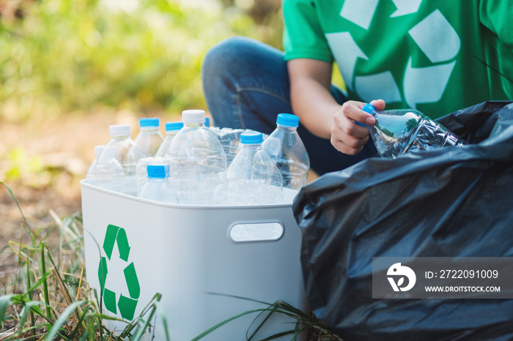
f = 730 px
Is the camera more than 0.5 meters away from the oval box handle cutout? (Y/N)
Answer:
Y.
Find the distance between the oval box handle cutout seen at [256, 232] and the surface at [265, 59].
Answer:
0.43 meters.
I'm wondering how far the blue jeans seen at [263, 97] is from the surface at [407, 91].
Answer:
0.27 meters.
